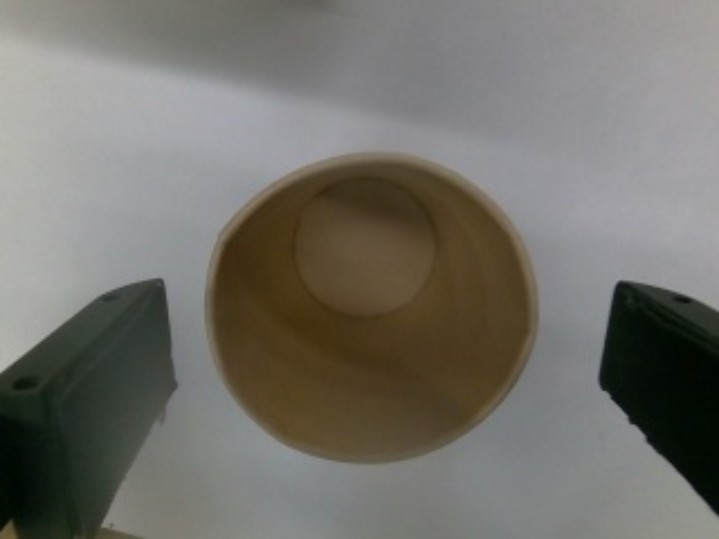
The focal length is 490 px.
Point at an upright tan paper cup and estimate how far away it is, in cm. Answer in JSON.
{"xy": [371, 306], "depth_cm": 18.9}
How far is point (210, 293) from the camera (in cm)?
10.9
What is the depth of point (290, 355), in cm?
14.6
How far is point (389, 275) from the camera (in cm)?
18.7
